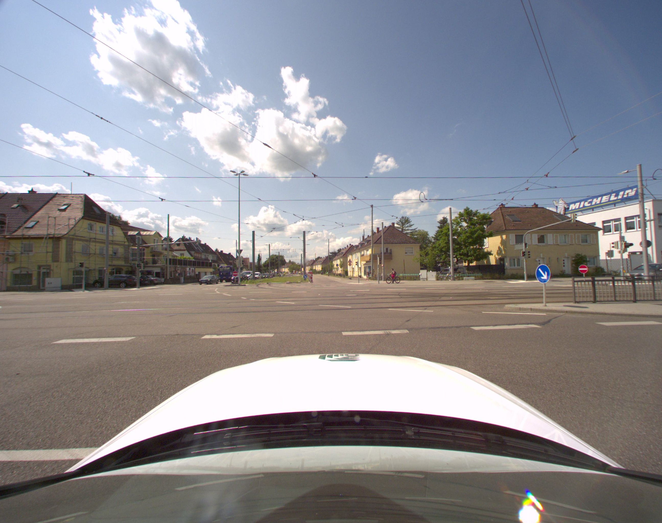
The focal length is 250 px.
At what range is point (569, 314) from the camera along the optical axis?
269 inches

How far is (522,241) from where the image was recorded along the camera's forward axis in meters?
31.1

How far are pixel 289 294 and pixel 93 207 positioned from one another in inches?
1490

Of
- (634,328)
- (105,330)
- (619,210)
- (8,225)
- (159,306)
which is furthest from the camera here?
(619,210)

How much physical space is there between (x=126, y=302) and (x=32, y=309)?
3.28 m

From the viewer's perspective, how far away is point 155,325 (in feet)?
21.9

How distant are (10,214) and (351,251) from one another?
60.9 m

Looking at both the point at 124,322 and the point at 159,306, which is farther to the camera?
the point at 159,306

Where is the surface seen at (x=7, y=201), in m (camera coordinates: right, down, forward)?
(-43.71, -7.65, 33.00)

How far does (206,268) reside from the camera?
54.7 meters

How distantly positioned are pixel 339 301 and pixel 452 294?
6.27 metres

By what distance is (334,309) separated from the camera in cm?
902

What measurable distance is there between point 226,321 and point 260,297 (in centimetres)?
668

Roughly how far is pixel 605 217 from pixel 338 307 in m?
52.6

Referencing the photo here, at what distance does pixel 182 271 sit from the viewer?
45710 millimetres

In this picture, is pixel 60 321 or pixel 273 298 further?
pixel 273 298

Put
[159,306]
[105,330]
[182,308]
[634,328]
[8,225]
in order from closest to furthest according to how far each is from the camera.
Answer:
[634,328], [105,330], [182,308], [159,306], [8,225]

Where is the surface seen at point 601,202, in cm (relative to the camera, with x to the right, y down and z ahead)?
(4252, -915, 3961)

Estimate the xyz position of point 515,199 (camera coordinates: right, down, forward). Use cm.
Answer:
(1015, -340, 1403)

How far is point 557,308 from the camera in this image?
7372mm

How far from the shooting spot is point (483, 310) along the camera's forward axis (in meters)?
7.96

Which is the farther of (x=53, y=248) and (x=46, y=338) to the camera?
(x=53, y=248)

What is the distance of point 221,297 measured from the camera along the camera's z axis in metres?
14.2
